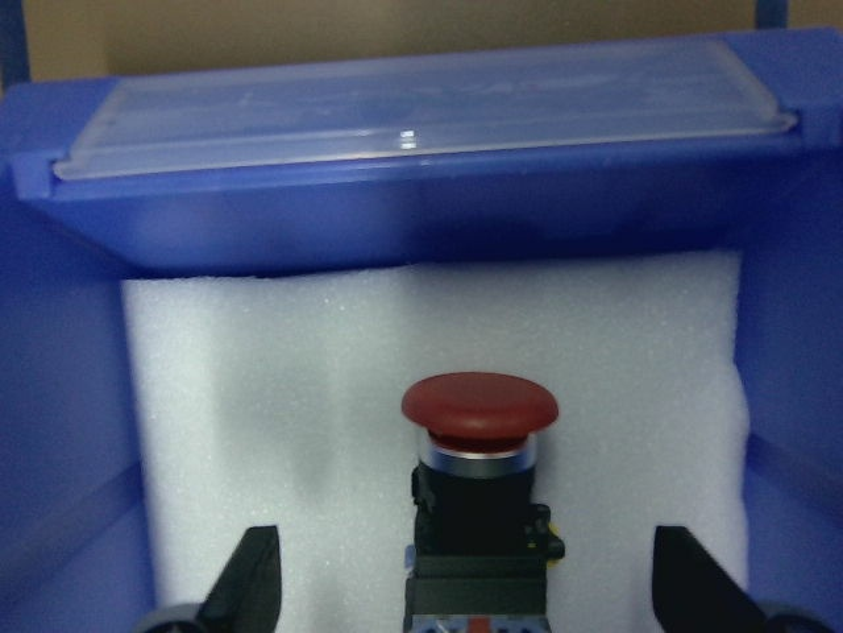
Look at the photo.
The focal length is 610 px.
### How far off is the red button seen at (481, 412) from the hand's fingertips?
4.1 centimeters.

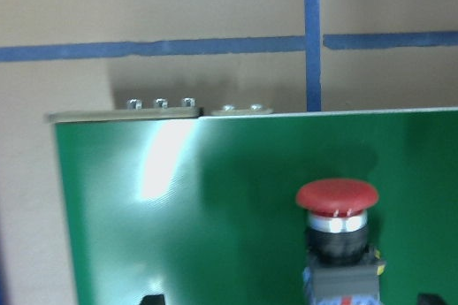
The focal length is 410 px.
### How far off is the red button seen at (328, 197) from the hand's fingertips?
6.3 centimeters.

